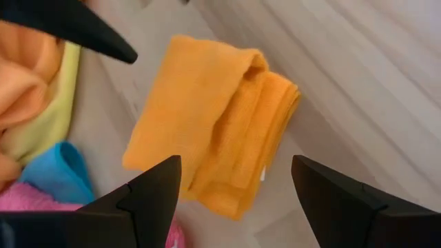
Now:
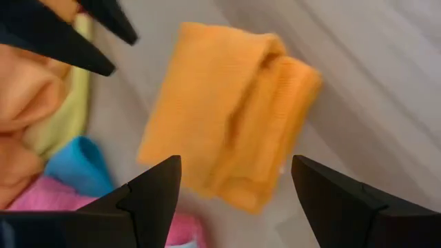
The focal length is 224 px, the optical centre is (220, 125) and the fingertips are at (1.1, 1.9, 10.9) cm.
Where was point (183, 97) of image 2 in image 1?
[170, 104]
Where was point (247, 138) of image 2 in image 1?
[230, 145]
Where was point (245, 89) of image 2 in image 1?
[230, 97]
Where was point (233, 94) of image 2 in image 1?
[219, 101]
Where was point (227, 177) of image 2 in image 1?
[210, 182]
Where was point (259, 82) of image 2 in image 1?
[243, 92]
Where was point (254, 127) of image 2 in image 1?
[237, 135]
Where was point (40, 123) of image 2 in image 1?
[20, 128]
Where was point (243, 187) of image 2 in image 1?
[225, 192]
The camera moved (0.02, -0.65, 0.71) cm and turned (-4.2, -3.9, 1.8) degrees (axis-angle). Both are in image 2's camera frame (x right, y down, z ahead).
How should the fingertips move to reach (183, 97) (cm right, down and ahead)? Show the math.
Match in image 1: (170, 104)
Lens distortion: small
Without the rotation = (170, 104) rotated by (4.2, 3.9, -1.8) degrees = (185, 89)
Shift in y = 89 - 97 = -8 px, too small to triangulate
Depth ~ 14.6 cm
Right of the camera = (x - centre x) * depth / focal length = (183 - 220) * 14.6 / 224 = -2.4 cm
Down from the camera = (y - centre y) * depth / focal length = (97 - 125) * 14.6 / 224 = -1.8 cm
Offset = (right, down, depth) - fingertips = (-2.4, -1.8, 14.6) - (1.1, 1.9, 10.9) = (-3.5, -3.7, 3.7) cm
Is that point where the fingertips would close? no
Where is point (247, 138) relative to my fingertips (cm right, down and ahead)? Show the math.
Match in image 1: (230, 145)
Lens distortion: small, but the point shifts too little to triangulate reliably
Depth ~ 13.7 cm
Right of the camera = (x - centre x) * depth / focal length = (247 - 220) * 13.7 / 224 = 1.7 cm
Down from the camera = (y - centre y) * depth / focal length = (138 - 125) * 13.7 / 224 = 0.8 cm
Offset = (right, down, depth) - fingertips = (1.7, 0.8, 13.7) - (1.1, 1.9, 10.9) = (0.6, -1.1, 2.8) cm
Is that point where the fingertips would close? no
